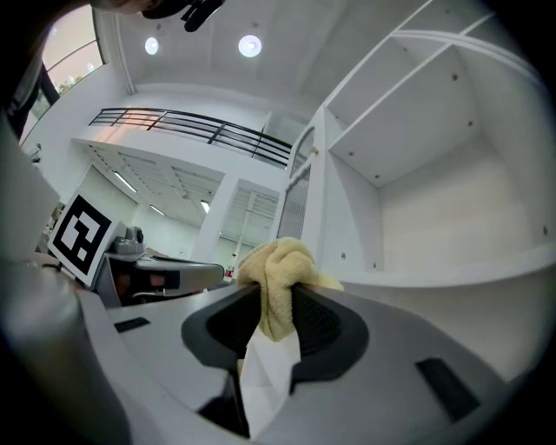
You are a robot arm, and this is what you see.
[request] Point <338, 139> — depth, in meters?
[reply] 0.286
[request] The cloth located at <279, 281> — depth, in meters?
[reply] 0.100
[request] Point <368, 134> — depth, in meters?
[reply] 0.241
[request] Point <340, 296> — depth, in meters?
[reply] 0.070
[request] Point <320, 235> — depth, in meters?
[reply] 0.230
